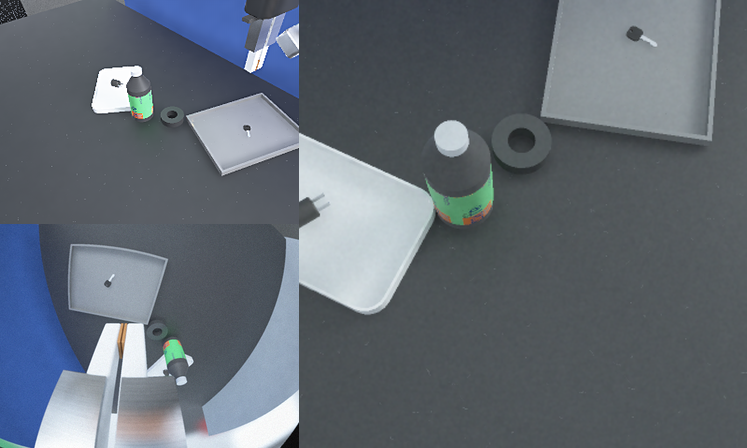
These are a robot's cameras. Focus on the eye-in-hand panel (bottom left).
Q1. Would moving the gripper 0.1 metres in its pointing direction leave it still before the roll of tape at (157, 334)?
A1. yes

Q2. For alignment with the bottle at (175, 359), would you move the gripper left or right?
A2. right

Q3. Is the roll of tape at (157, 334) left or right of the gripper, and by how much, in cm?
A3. right: 7.7 centimetres

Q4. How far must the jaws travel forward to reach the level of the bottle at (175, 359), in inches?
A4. about 5.7 inches

